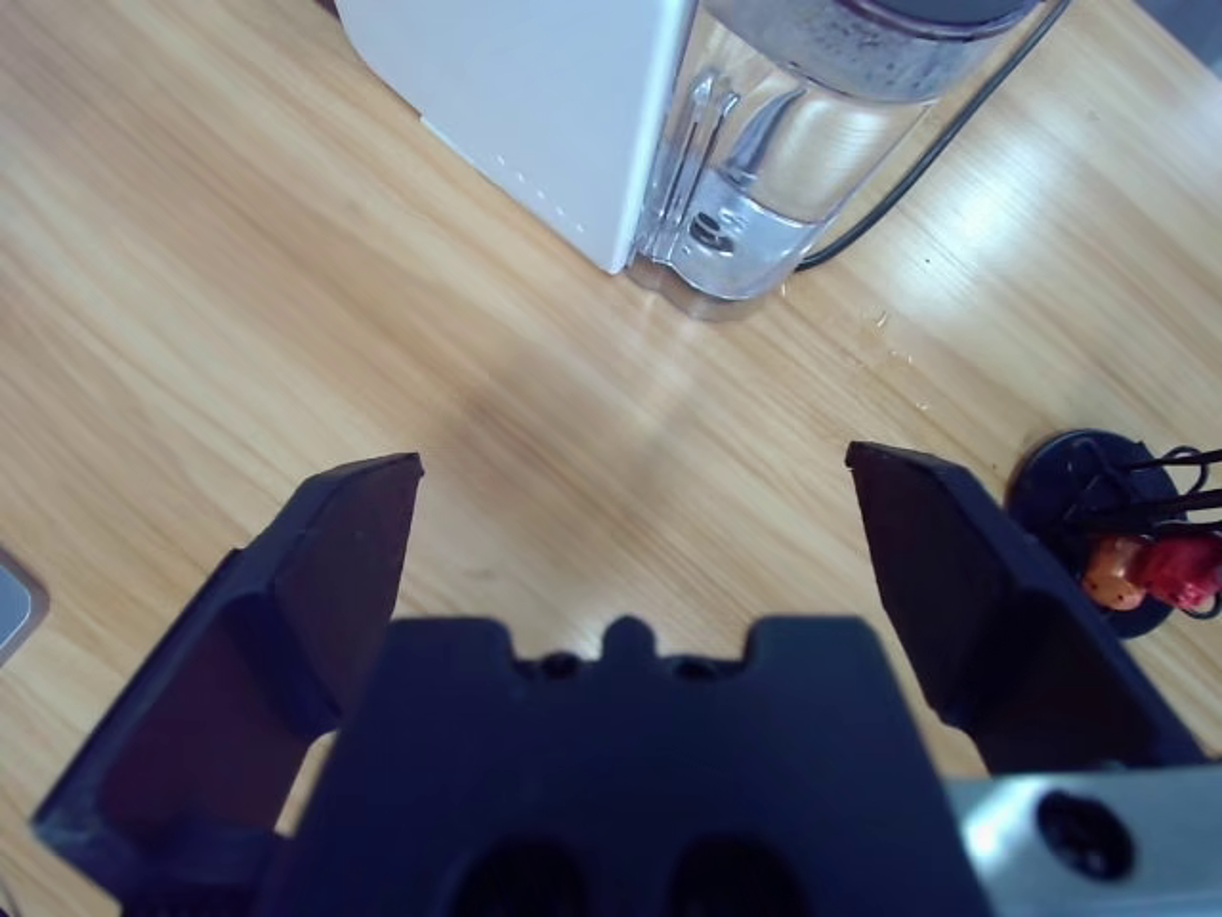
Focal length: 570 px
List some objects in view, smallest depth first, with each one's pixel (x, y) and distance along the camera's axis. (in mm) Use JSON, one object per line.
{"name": "clear plastic water bottle", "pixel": [779, 113], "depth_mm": 162}
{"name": "white router box", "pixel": [562, 106], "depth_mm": 205}
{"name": "silver smartphone", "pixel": [23, 600], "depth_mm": 221}
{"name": "black stand with red figurine", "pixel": [1116, 512], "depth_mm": 275}
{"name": "black cable", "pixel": [990, 86], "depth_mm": 336}

